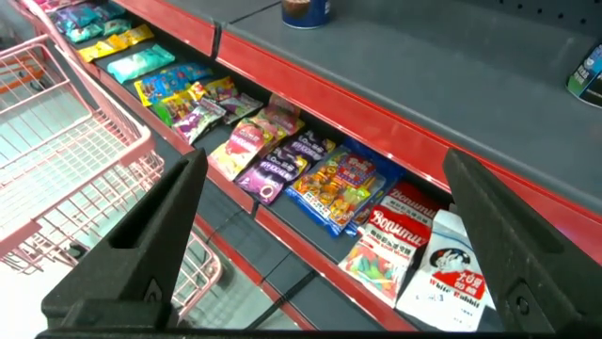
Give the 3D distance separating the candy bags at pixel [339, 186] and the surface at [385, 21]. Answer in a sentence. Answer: Between the candy bags at pixel [339, 186] and the surface at [385, 21], the distance is 36.9 cm.
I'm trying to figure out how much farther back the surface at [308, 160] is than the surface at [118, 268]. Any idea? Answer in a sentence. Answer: Subtracting the depth of the surface at [118, 268] from that of the surface at [308, 160] gives 71.3 cm.
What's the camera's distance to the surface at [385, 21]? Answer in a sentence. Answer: The camera is separated from the surface at [385, 21] by 43.3 cm.
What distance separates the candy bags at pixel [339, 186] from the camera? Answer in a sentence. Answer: From the viewpoint of this photo, the candy bags at pixel [339, 186] is 70.6 cm away.
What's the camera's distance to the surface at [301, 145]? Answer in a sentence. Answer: In camera coordinates, the surface at [301, 145] has a depth of 82.3 cm.
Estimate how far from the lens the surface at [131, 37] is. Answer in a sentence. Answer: The range from the camera to the surface at [131, 37] is 123.7 cm.
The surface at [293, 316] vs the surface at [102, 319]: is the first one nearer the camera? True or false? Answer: False
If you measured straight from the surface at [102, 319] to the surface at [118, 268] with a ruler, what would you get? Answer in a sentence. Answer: The real-world distance between the surface at [102, 319] and the surface at [118, 268] is approximately 1.3 cm.
